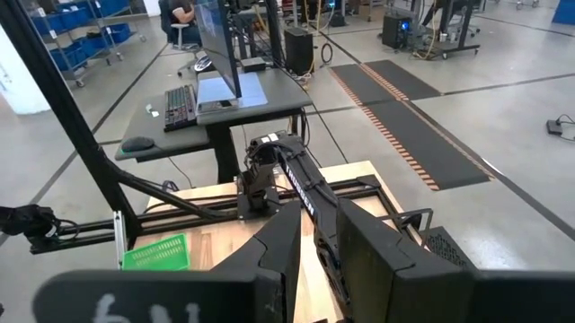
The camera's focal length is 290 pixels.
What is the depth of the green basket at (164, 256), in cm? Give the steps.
Physical size ≈ 15.7 cm
Edge pixels: (122, 264), (187, 251)
Size in pixels = √((187 - 122)² + (264 - 251)²) = 66 px
Distance = focal length · physical size / size in pixels = 290 · 15.7 / 66 = 69.0 cm
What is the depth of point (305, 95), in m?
1.209
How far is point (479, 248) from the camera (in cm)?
167.2
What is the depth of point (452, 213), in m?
1.911
